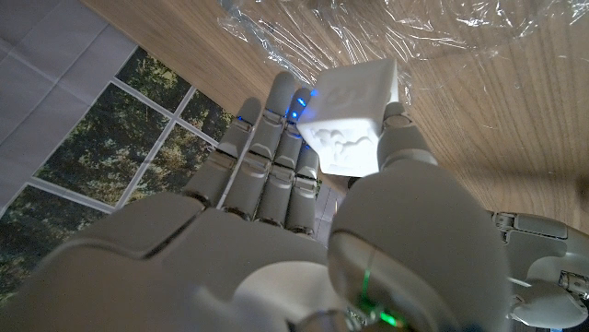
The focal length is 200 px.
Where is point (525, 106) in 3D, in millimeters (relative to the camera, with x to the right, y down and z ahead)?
(245, -66, 221)

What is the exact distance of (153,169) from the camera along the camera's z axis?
0.413m

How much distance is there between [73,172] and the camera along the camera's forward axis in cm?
34.8

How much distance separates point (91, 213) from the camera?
358 mm

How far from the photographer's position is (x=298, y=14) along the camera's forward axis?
22.8 centimetres

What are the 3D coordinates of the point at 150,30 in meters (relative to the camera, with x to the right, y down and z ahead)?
(-0.254, -0.226, 0.352)

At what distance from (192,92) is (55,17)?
0.218 meters

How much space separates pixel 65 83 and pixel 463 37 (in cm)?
57.3

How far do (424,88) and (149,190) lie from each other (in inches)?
19.38

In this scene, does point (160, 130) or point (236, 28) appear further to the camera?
point (160, 130)

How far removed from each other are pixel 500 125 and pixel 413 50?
0.150 metres

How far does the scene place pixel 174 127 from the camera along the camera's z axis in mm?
440

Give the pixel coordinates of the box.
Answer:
[354, 114]

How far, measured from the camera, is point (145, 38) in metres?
0.376

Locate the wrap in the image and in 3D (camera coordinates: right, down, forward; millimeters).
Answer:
[405,38], at (109, -126, 208)

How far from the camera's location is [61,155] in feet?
1.123

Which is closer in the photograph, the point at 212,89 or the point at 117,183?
the point at 117,183

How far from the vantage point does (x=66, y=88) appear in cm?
35.0

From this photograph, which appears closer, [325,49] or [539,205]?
[325,49]
